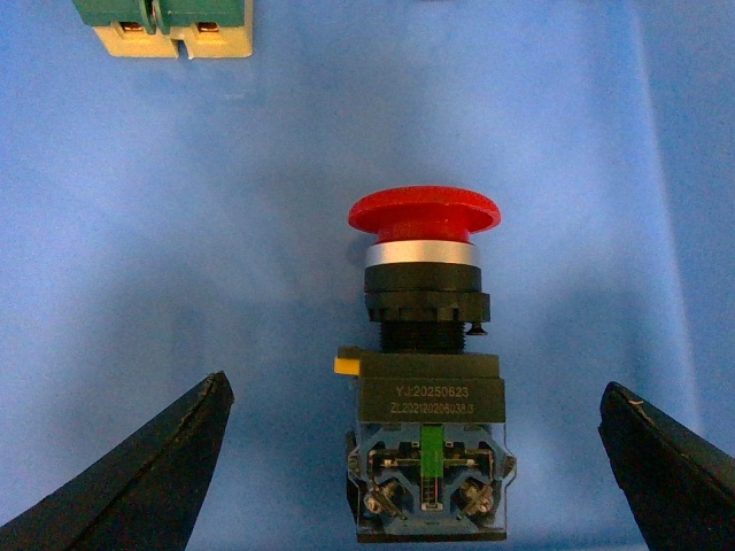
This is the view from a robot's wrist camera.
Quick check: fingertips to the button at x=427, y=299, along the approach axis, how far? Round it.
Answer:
1 centimeter
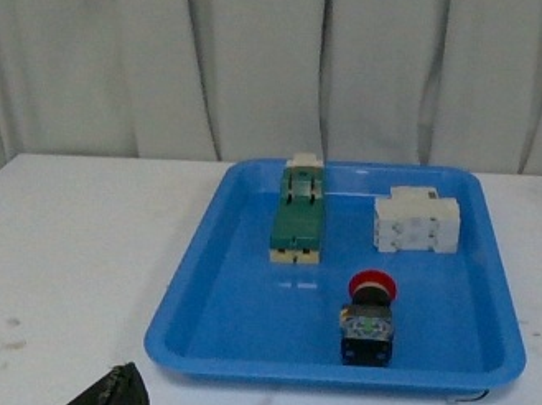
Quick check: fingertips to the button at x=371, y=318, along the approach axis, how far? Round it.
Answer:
31 centimeters
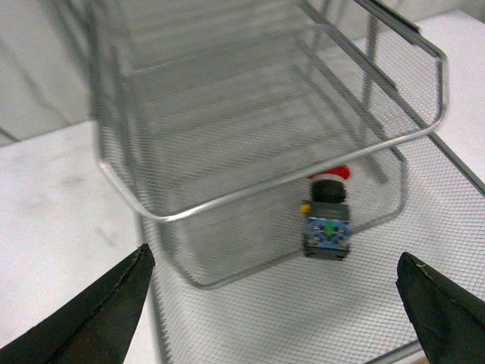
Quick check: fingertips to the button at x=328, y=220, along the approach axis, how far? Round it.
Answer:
14 centimeters
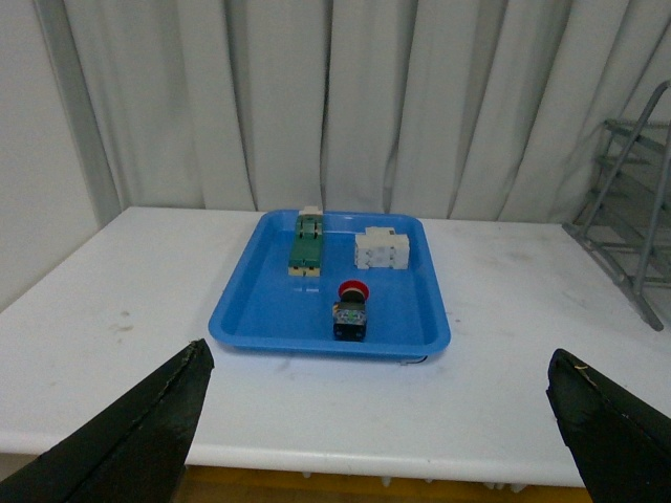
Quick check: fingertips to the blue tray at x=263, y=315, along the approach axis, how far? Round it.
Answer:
33 centimeters
